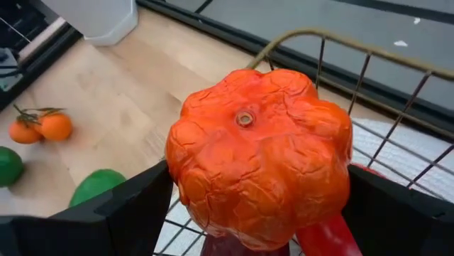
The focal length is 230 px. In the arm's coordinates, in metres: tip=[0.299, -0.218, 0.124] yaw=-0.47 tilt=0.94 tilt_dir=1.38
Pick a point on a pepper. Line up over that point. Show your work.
Pepper: pixel (262, 153)
Going straight down, the gripper lands at: (250, 168)
Gap right in the picture: about 0.012 m
Gap up in the picture: about -0.005 m (as if seen from straight overhead; perspective puts the point's pixel above the landing spot)
Picture right, in the arm's axes = (cos(yaw), sin(yaw)) = (cos(-0.47), sin(-0.47)) = (0.892, -0.453)
Picture up, in the arm's axes = (-sin(yaw), cos(yaw)) = (0.453, 0.892)
Move = gap right * picture right + gap up * picture up = 0.012 * (0.892, -0.453) + (-0.005) * (0.453, 0.892) = (0.008, -0.010) m
Goal = tip + move = (0.299, -0.218) + (0.008, -0.010) = (0.307, -0.228) m
Distance to move = sqrt(0.008^2 + (-0.010)^2) = 0.013 m
Lined up already (within 0.02 m)? 0.013 < 0.02, so yes
